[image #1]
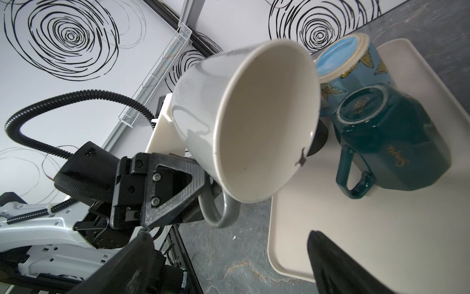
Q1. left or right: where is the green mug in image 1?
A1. right

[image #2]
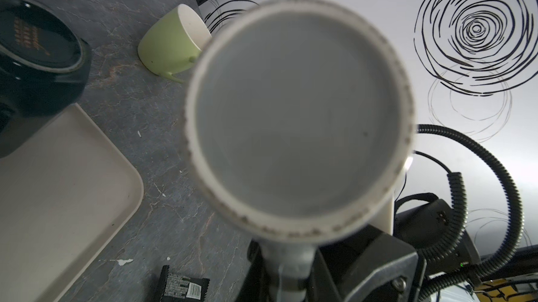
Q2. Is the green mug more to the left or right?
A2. left

